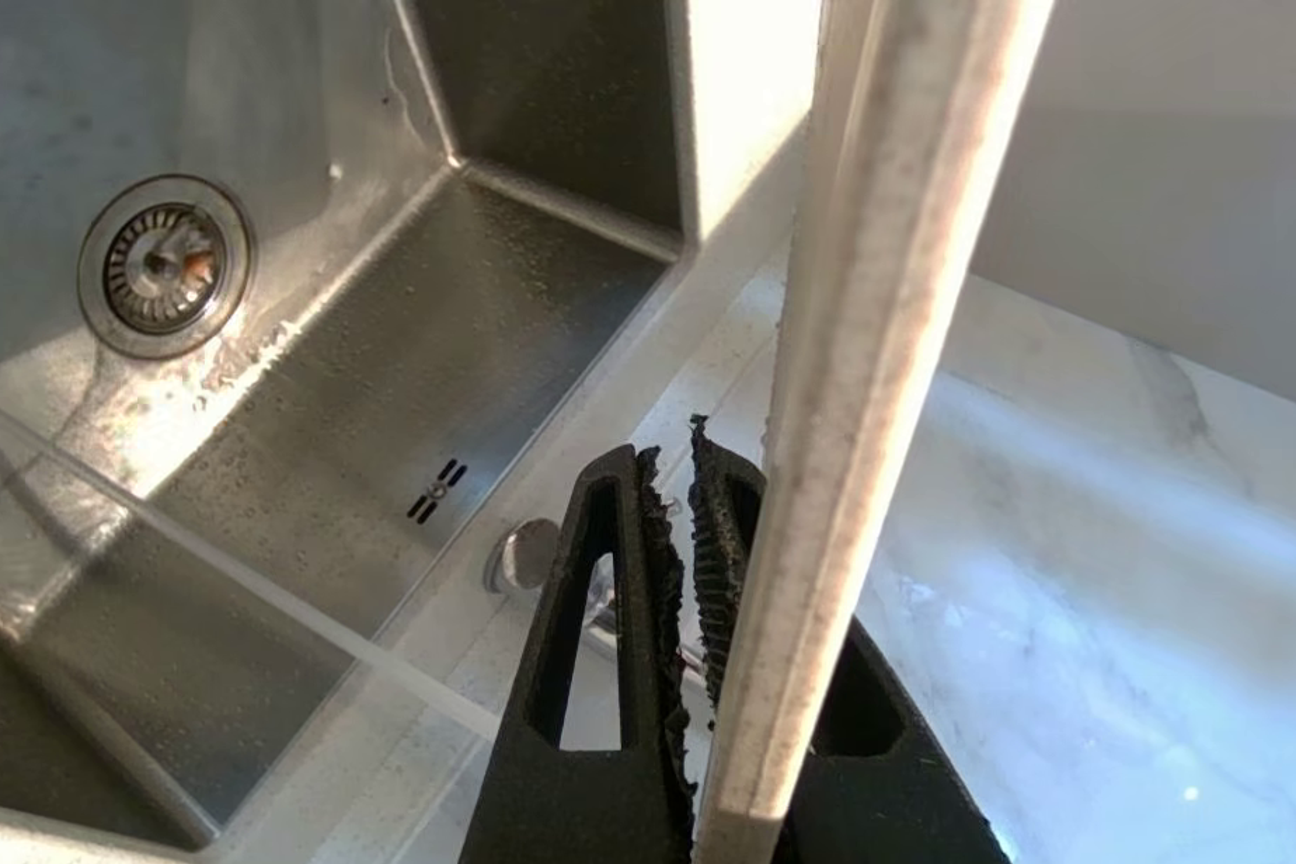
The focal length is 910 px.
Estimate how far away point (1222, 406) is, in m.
0.66
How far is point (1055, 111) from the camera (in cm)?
59.3
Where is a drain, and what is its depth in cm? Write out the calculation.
Position in the image: (166, 250)
Edges: (163, 177), (163, 356)
Size in pixels = 356 - 177 = 179 px
Actual size ~ 11.1 cm
Depth = focal length * actual size / size in pixels = 910 * 11.1 / 179 = 56.4 cm
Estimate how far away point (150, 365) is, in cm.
56.9
